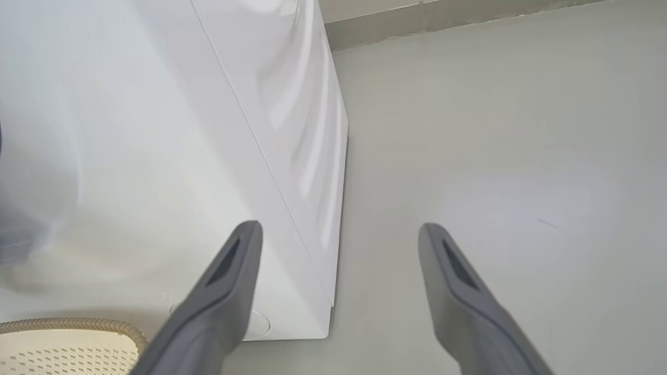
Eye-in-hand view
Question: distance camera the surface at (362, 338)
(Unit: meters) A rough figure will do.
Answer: 0.39 m

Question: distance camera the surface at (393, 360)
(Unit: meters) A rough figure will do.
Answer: 0.37 m

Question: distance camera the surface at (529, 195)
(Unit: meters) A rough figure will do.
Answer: 0.45 m

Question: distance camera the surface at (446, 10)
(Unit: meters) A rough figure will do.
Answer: 0.68 m

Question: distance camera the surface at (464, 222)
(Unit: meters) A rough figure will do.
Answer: 0.45 m

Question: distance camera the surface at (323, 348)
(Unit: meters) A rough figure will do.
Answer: 0.40 m

